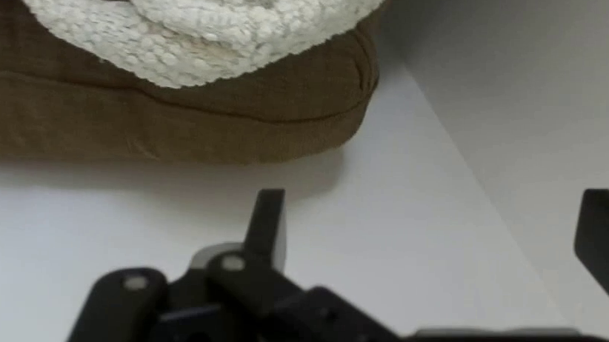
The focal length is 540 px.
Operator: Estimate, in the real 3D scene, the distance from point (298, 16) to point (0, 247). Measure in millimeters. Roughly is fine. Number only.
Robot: 418
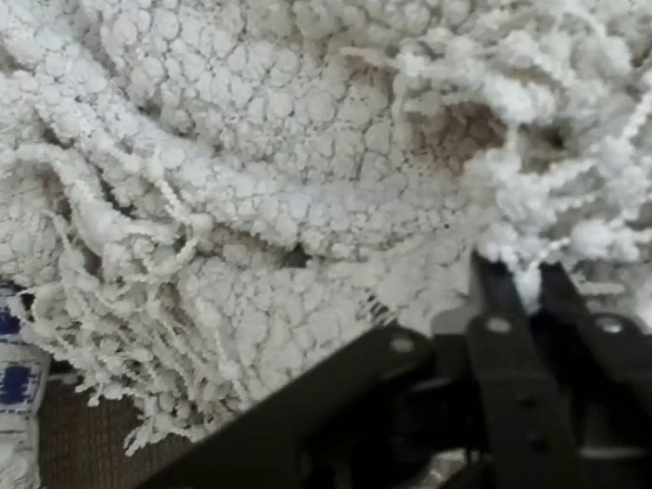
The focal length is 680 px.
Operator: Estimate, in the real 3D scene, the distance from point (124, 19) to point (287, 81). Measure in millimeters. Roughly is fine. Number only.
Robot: 90
